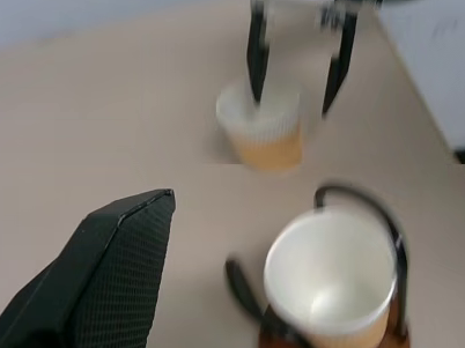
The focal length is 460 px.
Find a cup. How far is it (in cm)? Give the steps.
Position in the image: (265, 132)
Edges: (221, 125), (300, 124)
Span in the image = sqrt((300 - 221)**2 + (125 - 124)**2) = 79 px
Actual span ~ 6.4 cm
Depth = focal length * actual span / span in the image = 460 * 6.4 / 79 = 37.3 cm
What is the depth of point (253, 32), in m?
0.352
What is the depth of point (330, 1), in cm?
30.2
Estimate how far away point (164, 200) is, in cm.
9.8
